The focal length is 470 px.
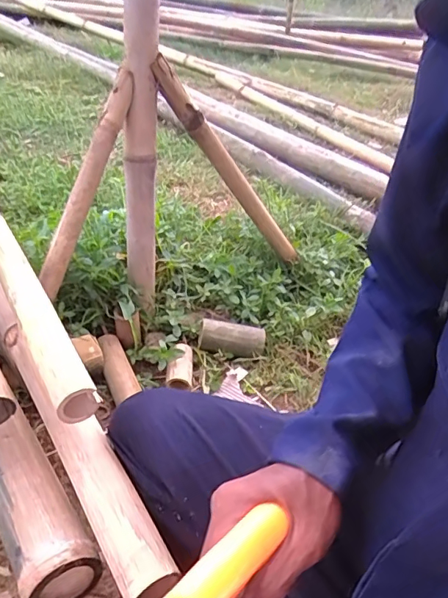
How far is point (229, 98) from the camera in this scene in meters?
2.261

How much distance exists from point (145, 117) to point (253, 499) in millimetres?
678

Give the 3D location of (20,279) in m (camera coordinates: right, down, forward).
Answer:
(-0.284, -0.027, 0.660)

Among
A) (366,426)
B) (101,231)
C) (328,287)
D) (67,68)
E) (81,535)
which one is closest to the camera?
(366,426)

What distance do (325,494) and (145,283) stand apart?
707mm

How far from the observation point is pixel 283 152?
1.728 m

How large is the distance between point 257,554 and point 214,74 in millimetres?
2588

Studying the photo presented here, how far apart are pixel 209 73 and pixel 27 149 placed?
54.24 inches

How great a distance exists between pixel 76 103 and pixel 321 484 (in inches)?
75.19

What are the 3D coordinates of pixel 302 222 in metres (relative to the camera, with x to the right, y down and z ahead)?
(0.225, -0.216, 1.345)

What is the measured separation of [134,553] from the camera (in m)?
0.456

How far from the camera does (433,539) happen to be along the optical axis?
0.806ft

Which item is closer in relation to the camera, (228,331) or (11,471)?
(11,471)

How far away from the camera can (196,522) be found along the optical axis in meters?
0.475

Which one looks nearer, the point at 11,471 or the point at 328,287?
the point at 11,471

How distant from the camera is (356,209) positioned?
1.391m

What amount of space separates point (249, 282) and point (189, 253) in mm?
157

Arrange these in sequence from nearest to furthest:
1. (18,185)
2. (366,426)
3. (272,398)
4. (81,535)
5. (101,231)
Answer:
(366,426)
(81,535)
(272,398)
(101,231)
(18,185)

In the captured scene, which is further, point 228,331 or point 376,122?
point 376,122

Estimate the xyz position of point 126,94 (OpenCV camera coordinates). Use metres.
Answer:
(-0.157, -0.330, 0.762)

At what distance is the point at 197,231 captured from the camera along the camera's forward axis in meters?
1.231

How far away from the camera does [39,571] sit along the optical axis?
19.09 inches

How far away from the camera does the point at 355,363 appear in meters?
0.390
